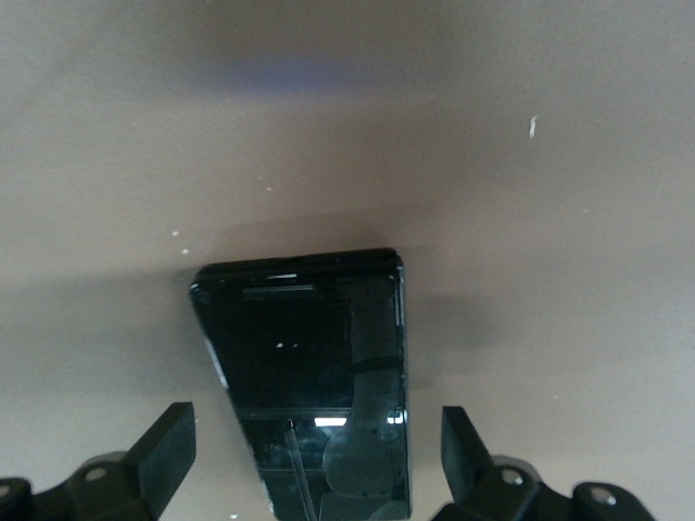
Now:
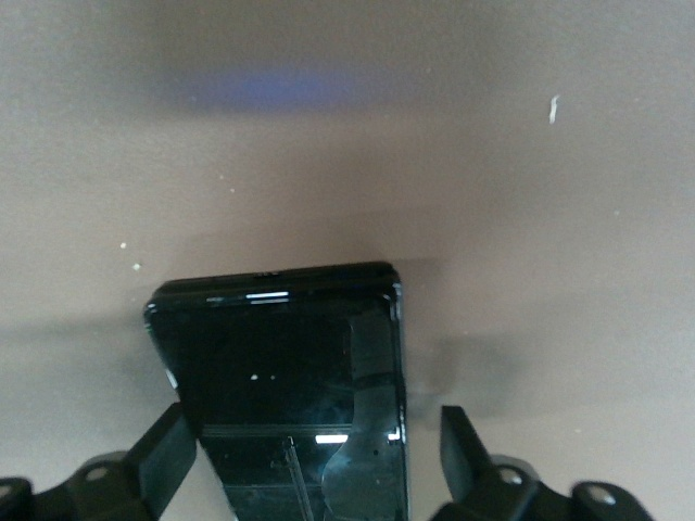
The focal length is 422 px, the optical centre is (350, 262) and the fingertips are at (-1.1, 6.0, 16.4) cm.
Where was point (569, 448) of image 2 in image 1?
[548, 413]
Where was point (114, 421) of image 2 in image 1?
[156, 385]
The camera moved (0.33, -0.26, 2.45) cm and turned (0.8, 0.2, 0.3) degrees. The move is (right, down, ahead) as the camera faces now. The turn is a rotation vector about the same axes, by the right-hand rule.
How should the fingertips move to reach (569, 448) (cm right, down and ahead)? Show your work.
In image 1: (548, 413)
Lens distortion: small
With the camera's turn undone = (548, 413) rotated by (-0.8, -0.2, -0.3) degrees = (548, 418)
Shift in y = 418 - 448 = -30 px
Pixels from centre = 418 - 262 = 156 px
Depth = (focal length · move down - pixels from centre · move ahead) / shift = (422 · (-0.26) - 156 · 2.45) / (-30) = (-109.72 - 382.2) / (-30) = -491.92 / (-30) = 16.4 cm
Right of the camera ≈ 8.6 cm
Down from the camera ≈ 7.4 cm
From the fingertips = (right, down, depth) - fingertips = (8.6, 7.4, 16.4) - (-1.1, 6.0, 16.4) = (9.7, 1.4, 0.0) cm
Is that point where the fingertips would close? no
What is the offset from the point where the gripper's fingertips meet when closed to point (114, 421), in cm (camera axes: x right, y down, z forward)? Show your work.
In image 1: (156, 385)
Lens distortion: small
With the camera's turn undone = (156, 385) rotated by (-0.8, -0.2, -0.3) degrees = (154, 393)
Shift in x = 154 - 114 = 40 px
Pixels from centre = 154 - 350 = -196 px
Depth = (focal length · move right - pixels from centre · move ahead) / shift = (422 · 0.33 - (-196) · 2.45) / 40 = (139.26 - (-480.2)) / 40 = 619.46 / 40 = 15.5 cm
Right of the camera = (x - centre x) · depth / focal length = (114 - 350) · 15.5 / 422 = -8.7 cm
Down from the camera = (y - centre y) · depth / focal length = (421 - 262) · 15.5 / 422 = 5.8 cm
From the fingertips = (right, down, depth) - fingertips = (-8.7, 5.8, 15.5) - (-1.1, 6.0, 16.4) = (-7.6, -0.2, -0.9) cm
Is that point where the fingertips would close? no
